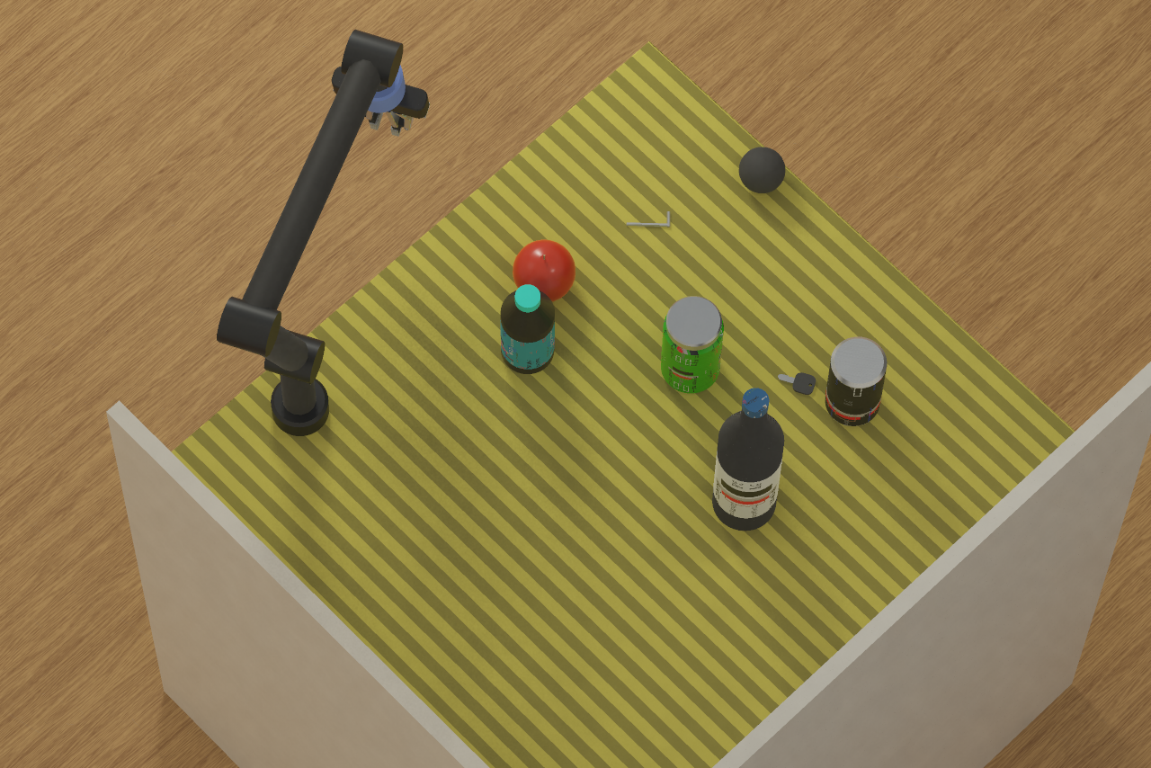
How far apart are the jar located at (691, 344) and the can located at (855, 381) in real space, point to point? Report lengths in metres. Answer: 0.20 metres.
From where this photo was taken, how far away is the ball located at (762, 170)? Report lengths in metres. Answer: 5.65 metres.
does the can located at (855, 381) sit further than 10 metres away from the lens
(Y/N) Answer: N.
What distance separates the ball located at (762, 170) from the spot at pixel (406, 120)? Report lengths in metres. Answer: 0.46 metres.
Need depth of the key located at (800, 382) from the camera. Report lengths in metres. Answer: 5.59 metres.
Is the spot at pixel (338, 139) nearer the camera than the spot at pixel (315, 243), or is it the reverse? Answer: The spot at pixel (338, 139).
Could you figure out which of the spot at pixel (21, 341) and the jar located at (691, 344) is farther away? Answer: The spot at pixel (21, 341).
